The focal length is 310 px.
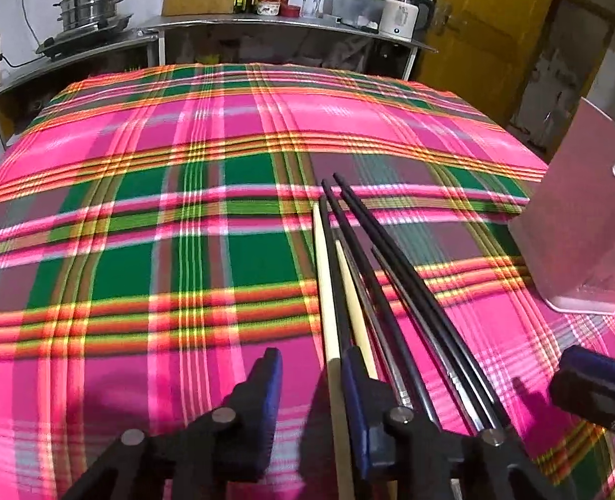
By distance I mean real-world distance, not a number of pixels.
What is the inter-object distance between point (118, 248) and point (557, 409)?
10.95 inches

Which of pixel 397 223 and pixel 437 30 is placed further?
pixel 437 30

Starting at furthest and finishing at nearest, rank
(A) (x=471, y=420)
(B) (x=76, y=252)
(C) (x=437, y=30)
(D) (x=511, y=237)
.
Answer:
(C) (x=437, y=30), (D) (x=511, y=237), (B) (x=76, y=252), (A) (x=471, y=420)

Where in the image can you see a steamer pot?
[90,4]

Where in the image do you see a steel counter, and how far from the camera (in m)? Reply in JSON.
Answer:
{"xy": [249, 19], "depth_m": 0.835}

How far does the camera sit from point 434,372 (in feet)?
0.430

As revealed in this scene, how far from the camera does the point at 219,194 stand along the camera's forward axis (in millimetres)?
188

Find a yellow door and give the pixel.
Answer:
[489,12]

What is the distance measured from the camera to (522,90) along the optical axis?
2.326 m

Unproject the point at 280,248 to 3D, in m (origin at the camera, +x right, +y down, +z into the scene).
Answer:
(-0.015, -0.001, 0.170)

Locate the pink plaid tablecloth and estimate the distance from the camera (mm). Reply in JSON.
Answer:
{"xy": [142, 235], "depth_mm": 160}

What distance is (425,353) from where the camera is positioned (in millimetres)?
138

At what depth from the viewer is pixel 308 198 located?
200 millimetres

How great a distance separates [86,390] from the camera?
0.098m

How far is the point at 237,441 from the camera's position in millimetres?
68

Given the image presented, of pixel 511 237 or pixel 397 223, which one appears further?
pixel 511 237

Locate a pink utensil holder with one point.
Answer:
(598,235)

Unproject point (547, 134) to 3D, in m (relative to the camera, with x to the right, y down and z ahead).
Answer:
(2.892, -1.502, 2.674)

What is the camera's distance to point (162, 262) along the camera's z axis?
0.150 m

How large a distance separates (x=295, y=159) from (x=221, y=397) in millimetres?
171

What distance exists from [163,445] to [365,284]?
0.124 metres

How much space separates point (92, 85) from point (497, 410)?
1.943 feet
